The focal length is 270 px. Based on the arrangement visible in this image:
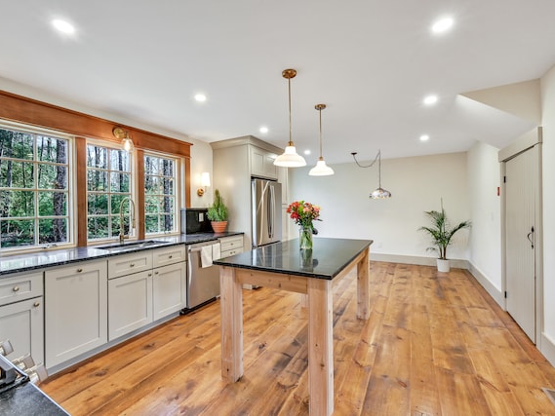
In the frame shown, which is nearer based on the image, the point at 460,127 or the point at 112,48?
the point at 112,48

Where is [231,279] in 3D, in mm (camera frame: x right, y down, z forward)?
(-363, 553, 2050)

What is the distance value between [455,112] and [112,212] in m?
4.31

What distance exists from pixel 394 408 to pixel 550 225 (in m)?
2.01

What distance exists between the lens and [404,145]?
200 inches

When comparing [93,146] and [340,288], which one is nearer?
[93,146]

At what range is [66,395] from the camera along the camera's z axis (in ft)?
5.97

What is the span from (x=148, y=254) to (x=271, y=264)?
1.56m

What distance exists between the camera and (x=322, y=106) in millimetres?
3075

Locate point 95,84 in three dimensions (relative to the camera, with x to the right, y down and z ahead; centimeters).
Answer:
(-168, -114, 237)

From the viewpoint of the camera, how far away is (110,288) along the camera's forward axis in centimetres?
241

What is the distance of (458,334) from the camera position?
9.28 ft

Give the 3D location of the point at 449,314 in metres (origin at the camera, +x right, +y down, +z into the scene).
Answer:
(2.09, 1.30, 3.35)

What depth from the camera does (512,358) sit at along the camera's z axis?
2404 millimetres

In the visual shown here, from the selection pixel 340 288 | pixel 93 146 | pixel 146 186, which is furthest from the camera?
pixel 340 288

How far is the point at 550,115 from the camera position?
234 cm

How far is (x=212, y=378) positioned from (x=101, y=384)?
2.69 ft

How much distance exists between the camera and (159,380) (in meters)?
2.01

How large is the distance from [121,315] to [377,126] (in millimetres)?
3925

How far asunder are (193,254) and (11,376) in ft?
9.05

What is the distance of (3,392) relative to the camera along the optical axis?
0.58 meters

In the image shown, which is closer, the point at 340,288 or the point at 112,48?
the point at 112,48

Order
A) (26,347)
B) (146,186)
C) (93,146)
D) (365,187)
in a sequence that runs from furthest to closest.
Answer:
(365,187) > (146,186) > (93,146) > (26,347)
